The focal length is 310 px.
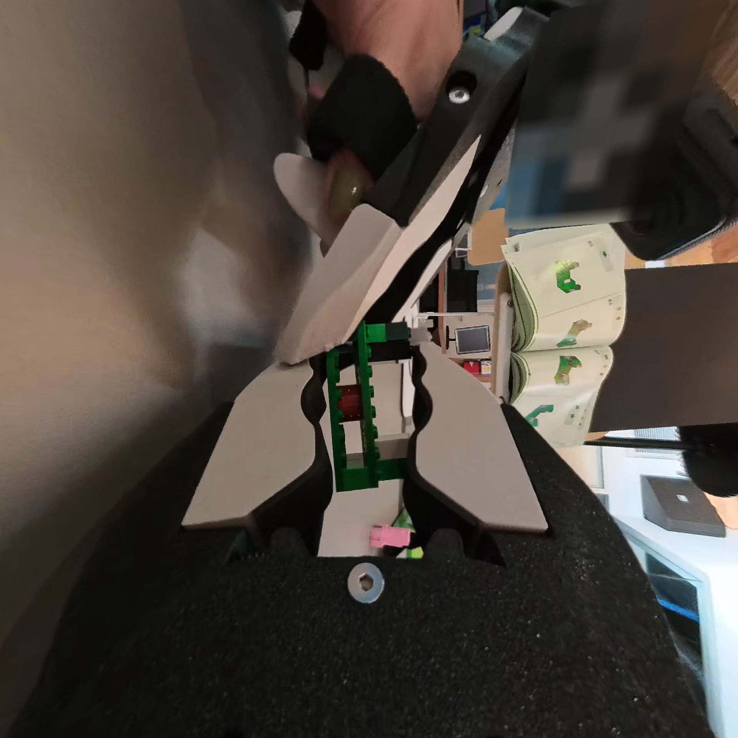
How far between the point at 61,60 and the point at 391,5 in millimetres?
97

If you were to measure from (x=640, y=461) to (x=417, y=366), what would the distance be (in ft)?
14.21

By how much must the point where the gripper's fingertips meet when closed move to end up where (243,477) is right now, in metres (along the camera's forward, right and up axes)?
(-0.073, -0.028, -0.034)

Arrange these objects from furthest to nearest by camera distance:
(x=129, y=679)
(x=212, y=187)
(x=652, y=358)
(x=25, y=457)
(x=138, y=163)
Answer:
(x=652, y=358)
(x=212, y=187)
(x=138, y=163)
(x=25, y=457)
(x=129, y=679)

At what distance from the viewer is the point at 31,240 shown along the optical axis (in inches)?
2.44

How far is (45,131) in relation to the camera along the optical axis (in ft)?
0.21

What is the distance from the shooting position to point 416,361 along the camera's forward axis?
121 mm

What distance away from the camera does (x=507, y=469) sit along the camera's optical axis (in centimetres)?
7.3

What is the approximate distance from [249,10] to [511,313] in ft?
1.50

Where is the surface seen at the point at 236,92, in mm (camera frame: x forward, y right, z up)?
(119, -51, 106)

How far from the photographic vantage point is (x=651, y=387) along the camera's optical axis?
1.792 feet

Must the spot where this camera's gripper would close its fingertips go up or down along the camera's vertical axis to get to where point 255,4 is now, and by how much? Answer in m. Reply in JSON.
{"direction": "up", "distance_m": 0.142}

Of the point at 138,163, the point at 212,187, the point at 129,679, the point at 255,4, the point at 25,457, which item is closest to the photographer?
the point at 129,679

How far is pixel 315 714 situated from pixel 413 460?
45mm

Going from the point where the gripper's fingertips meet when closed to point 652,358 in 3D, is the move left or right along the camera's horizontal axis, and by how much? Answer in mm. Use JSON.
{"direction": "right", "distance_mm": 485}

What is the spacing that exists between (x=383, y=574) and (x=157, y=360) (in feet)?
0.27

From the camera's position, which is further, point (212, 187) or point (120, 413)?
point (212, 187)

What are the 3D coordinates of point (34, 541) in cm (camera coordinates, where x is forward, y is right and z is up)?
(6.3, -6.8, -3.5)

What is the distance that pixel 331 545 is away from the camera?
0.717 ft

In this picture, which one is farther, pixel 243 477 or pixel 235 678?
pixel 243 477

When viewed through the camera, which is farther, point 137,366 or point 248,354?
point 248,354

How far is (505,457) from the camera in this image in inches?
2.98

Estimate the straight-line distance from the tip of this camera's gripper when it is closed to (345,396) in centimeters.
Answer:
3.2

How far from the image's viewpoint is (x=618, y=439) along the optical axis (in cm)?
142.5

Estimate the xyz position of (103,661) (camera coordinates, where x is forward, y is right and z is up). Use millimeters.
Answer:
(44, -38, -42)

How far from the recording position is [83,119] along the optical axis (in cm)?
7.0

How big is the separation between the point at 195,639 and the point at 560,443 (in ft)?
2.16
